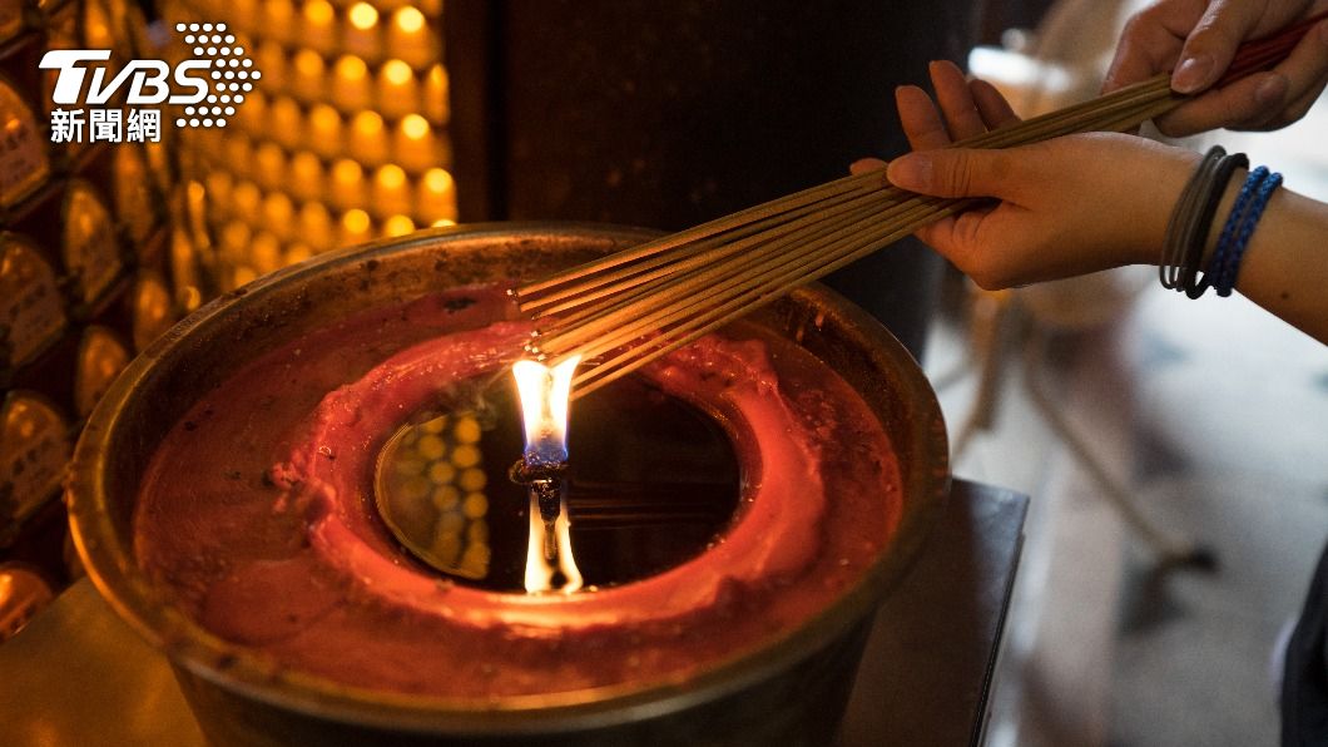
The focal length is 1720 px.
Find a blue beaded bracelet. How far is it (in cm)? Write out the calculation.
Location: (1232, 227)
Edge pixels: (1198, 297), (1259, 167)
Size in pixels = sqrt((1259 - 1198)**2 + (297 - 167)**2) = 144 px
Physical size ~ 6.4 cm
Depth = focal length * physical size / size in pixels = 1720 * 6.4 / 144 = 76.4 cm
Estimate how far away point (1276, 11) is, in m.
0.842
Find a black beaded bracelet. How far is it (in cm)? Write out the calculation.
Location: (1195, 221)
Edge pixels: (1173, 288), (1222, 148)
Size in pixels = sqrt((1222 - 1173)**2 + (288 - 148)**2) = 148 px
Physical size ~ 6.6 cm
Depth = focal length * physical size / size in pixels = 1720 * 6.6 / 148 = 76.7 cm
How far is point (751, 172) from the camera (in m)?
1.015
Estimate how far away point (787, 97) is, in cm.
98.6
